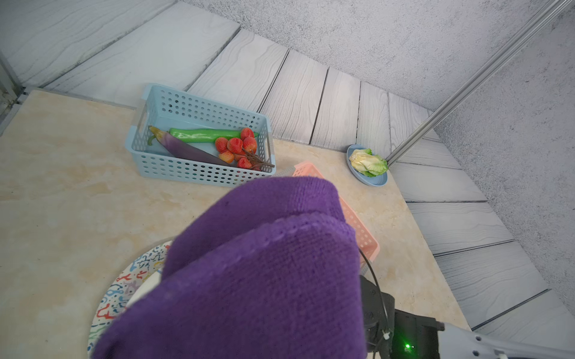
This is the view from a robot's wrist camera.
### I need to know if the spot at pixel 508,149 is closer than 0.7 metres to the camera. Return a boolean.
False

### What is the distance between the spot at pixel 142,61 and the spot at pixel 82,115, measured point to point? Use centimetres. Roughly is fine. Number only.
21

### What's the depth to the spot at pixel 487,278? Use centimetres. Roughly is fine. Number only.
77

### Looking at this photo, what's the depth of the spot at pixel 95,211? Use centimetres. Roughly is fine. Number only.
37

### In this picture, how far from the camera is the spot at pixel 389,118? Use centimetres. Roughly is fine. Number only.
108

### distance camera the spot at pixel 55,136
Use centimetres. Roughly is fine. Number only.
41

